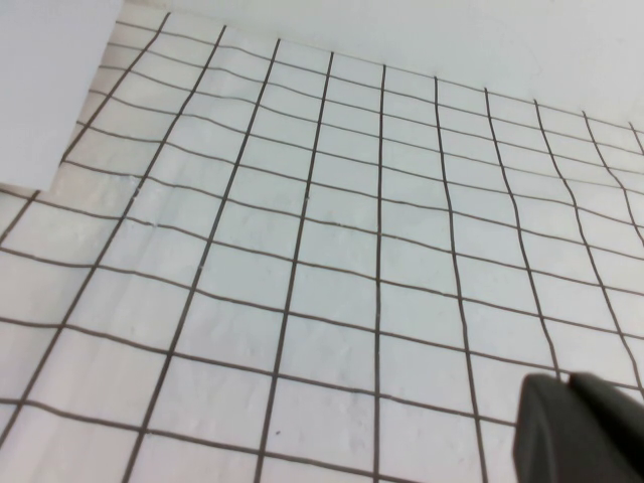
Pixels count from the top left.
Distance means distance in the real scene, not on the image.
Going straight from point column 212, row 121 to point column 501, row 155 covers 23.3 cm.
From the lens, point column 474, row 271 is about 38.3 cm away.
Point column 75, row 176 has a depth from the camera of 35.8 cm.
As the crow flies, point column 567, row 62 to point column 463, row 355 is 35.7 cm.
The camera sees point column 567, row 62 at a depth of 56.0 cm.
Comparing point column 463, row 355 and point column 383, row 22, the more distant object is point column 383, row 22.
